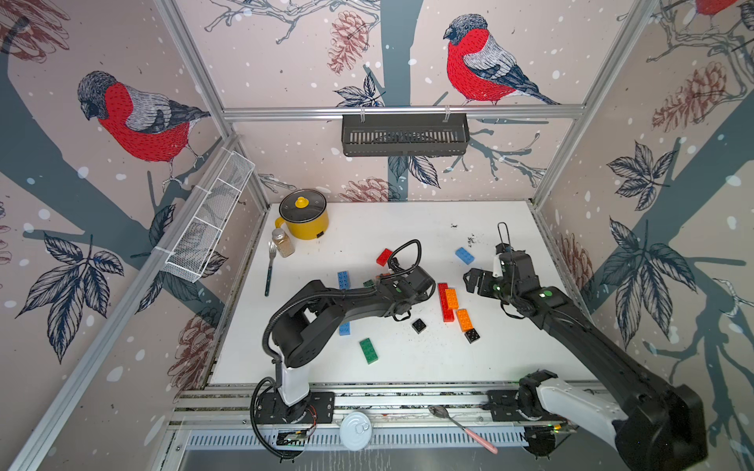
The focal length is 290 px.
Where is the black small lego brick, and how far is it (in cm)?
(418, 324), 87.0 cm
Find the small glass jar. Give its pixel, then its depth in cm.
(284, 245), 101.6 cm
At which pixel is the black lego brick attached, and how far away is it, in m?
(472, 335), 0.851 m
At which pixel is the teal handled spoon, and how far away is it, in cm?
(272, 248), 107.5 cm
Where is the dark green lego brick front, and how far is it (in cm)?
(370, 355), 82.2 cm
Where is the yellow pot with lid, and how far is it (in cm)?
(303, 218), 101.7 cm
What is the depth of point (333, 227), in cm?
115.2
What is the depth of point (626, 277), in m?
0.780
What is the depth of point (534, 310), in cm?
57.4
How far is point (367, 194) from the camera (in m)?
1.247
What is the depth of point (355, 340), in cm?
86.0
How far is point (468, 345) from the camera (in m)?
0.854
